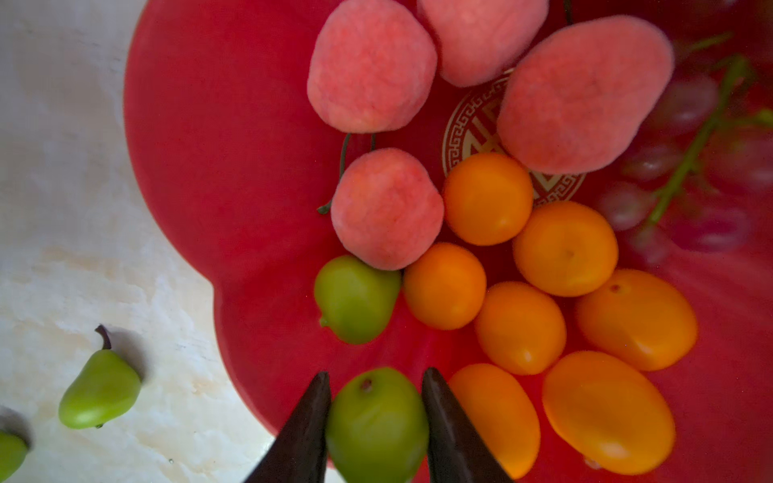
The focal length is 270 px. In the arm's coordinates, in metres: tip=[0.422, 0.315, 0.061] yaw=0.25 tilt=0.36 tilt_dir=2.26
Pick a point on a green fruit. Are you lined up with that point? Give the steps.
Green fruit: pixel (355, 299)
Where the gripper would land: (374, 385)
Error right in the picture: about -0.008 m
Error up in the picture: about 0.027 m
Picture right, in the arm's axes = (cos(yaw), sin(yaw)) = (cos(0.25), sin(0.25)) = (0.969, 0.247)
Picture up, in the arm's axes = (-sin(yaw), cos(yaw)) = (-0.247, 0.969)
Move = error right * picture right + error up * picture up = -0.008 * (0.969, 0.247) + 0.027 * (-0.247, 0.969) = (-0.014, 0.024) m
New position = tip + move = (0.422, 0.315) + (-0.014, 0.024) = (0.408, 0.339) m
Length of the move = sqrt((-0.014)^2 + 0.024^2) = 0.028 m
Lined up (within 0.02 m)? 0.028 >= 0.02, so no
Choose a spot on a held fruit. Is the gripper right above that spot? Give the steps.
Held fruit: pixel (377, 431)
Where the gripper would land: (374, 385)
Error right in the picture: about 0.003 m
Error up in the picture: about 0.001 m
Picture right, in the arm's axes = (cos(yaw), sin(yaw)) = (cos(0.25), sin(0.25)) = (0.969, 0.247)
Picture up, in the arm's axes = (-sin(yaw), cos(yaw)) = (-0.247, 0.969)
Move = error right * picture right + error up * picture up = 0.003 * (0.969, 0.247) + 0.001 * (-0.247, 0.969) = (0.003, 0.002) m
New position = tip + move = (0.422, 0.315) + (0.003, 0.002) = (0.425, 0.317) m
Length of the move = sqrt(0.003^2 + 0.002^2) = 0.004 m
Lined up (within 0.02 m)? 0.004 < 0.02, so yes
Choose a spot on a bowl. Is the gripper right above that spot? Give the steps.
Bowl: pixel (200, 167)
Where the gripper would land: (374, 385)
Error right in the picture: about -0.059 m
Error up in the picture: about 0.070 m
Picture right, in the arm's axes = (cos(yaw), sin(yaw)) = (cos(0.25), sin(0.25)) = (0.969, 0.247)
Picture up, in the arm's axes = (-sin(yaw), cos(yaw)) = (-0.247, 0.969)
Move = error right * picture right + error up * picture up = -0.059 * (0.969, 0.247) + 0.070 * (-0.247, 0.969) = (-0.074, 0.053) m
New position = tip + move = (0.422, 0.315) + (-0.074, 0.053) = (0.348, 0.368) m
Length of the move = sqrt((-0.074)^2 + 0.053^2) = 0.091 m
Lined up (within 0.02 m)? 0.091 >= 0.02, so no
